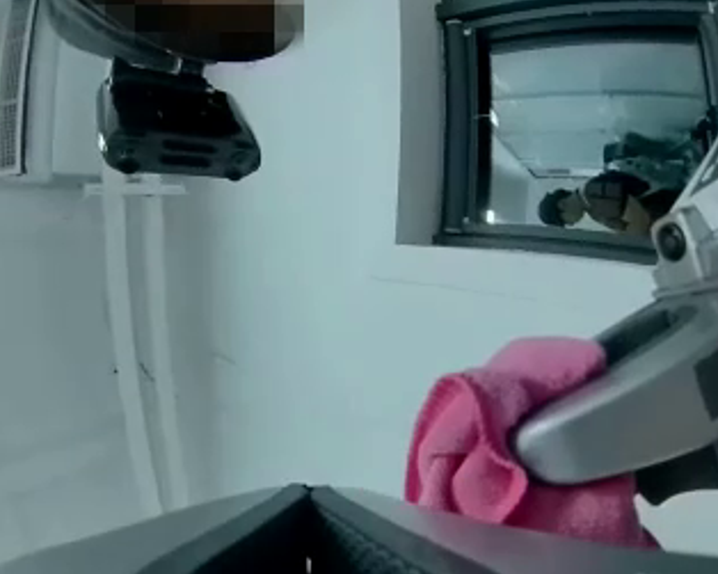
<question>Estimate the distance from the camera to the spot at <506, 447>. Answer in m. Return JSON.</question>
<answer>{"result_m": 0.11}</answer>
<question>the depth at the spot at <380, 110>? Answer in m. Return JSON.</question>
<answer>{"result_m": 0.94}</answer>
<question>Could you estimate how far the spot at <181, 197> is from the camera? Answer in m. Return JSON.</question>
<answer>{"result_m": 1.65}</answer>
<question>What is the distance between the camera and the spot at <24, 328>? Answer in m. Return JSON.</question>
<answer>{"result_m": 1.29}</answer>
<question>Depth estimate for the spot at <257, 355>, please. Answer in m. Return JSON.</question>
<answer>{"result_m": 1.39}</answer>
